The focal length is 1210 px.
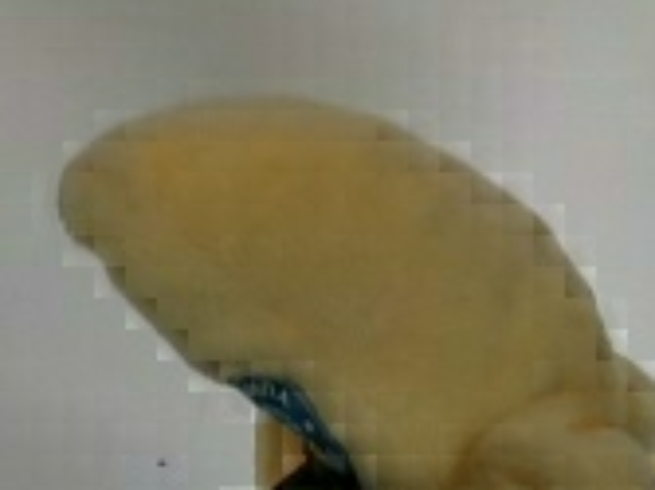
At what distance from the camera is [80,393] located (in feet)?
0.974

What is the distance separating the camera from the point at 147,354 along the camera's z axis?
11.75 inches

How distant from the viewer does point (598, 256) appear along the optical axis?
0.314 metres

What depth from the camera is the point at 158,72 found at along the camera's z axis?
0.299 meters

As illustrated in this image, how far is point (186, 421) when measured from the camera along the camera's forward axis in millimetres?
298

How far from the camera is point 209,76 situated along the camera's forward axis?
0.301 meters

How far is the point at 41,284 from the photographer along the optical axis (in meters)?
0.297
